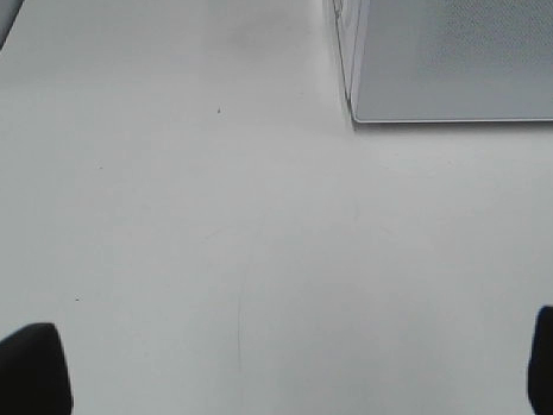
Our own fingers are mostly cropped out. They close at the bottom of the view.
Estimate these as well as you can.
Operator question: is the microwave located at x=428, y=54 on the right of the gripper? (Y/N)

Y.

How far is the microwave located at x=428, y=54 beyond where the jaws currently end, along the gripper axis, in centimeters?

40.4

